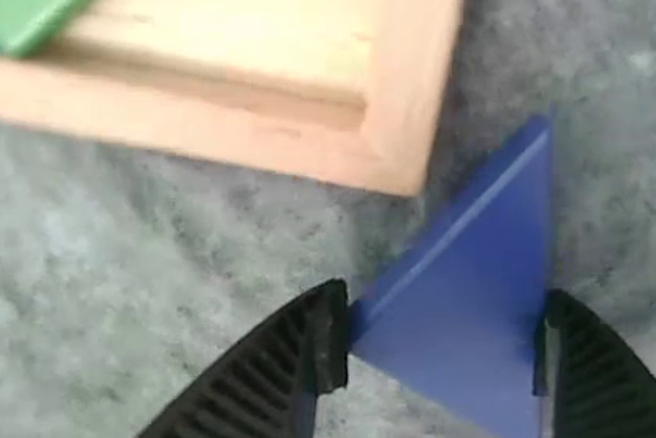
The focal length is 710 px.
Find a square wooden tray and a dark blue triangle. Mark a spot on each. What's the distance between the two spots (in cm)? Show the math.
Square wooden tray: at (278, 35), depth ≈ 10.5 cm
Dark blue triangle: at (447, 320), depth ≈ 11.6 cm
Gap in the image plane ≈ 5.1 cm
Depth gap = 11.6 − 10.5 = 1.1 cm
Distance = √(gap in the image plane² + depth gap²) = √(5.1² + 1.1²) = 5.2 cm
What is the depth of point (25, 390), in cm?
14.4
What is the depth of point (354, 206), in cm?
12.0
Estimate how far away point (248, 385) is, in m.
0.099
